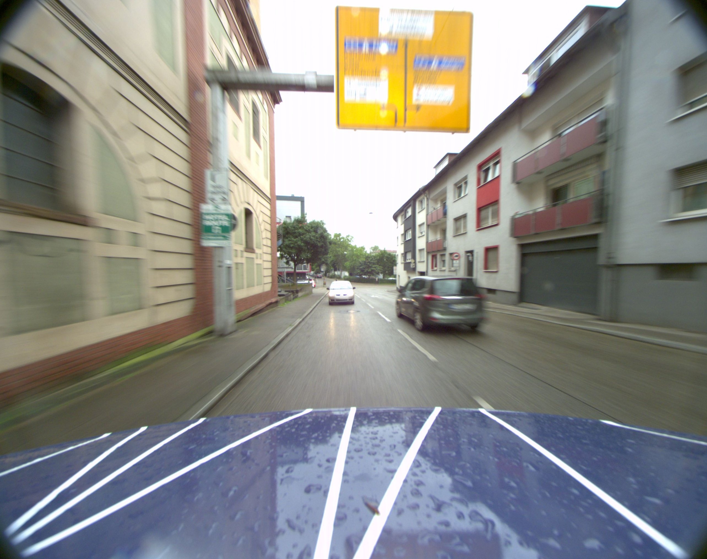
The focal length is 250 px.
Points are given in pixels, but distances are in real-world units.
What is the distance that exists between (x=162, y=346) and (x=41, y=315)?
2.25m

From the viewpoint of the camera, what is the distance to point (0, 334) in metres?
2.77

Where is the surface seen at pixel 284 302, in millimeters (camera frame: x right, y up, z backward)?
(-4486, -1508, -16195)

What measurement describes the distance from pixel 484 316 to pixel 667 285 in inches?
246

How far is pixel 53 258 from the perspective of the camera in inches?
129

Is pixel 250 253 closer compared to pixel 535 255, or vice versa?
pixel 250 253

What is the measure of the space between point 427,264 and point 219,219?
22.7 meters

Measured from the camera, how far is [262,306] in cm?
1127

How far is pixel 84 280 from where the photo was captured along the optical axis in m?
3.65

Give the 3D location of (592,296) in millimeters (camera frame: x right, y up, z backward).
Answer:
(8995, -645, -9467)

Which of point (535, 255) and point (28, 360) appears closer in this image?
point (28, 360)

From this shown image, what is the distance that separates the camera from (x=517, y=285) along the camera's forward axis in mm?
13177

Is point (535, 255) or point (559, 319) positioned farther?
point (535, 255)

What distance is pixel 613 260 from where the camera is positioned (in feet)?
27.6

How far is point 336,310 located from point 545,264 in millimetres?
10362

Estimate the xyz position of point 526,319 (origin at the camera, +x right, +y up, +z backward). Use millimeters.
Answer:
(7017, -1642, -10187)

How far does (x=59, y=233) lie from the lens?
3320mm

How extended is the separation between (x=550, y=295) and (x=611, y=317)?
2930mm

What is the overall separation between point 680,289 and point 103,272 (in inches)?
520

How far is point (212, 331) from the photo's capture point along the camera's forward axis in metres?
6.44

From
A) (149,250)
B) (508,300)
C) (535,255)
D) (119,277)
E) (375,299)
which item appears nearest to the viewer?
(119,277)

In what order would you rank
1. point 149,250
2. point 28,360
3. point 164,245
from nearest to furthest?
1. point 28,360
2. point 149,250
3. point 164,245

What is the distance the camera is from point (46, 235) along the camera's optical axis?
320 cm
